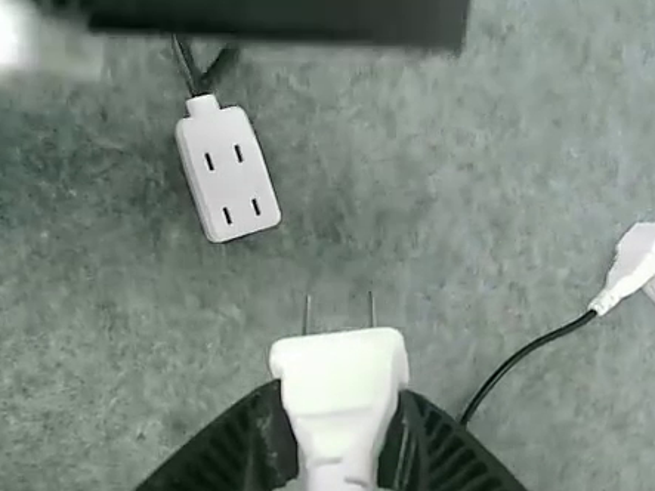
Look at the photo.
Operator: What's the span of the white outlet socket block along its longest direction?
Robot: At full length, the white outlet socket block measures close to 0.057 m.
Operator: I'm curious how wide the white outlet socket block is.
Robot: A grasp on the white outlet socket block requires a jaw opening of about 0.030 m.
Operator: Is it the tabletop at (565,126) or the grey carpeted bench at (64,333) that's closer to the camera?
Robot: Comparing the tabletop with the grey carpeted bench, the nearer to the camera is the grey carpeted bench.
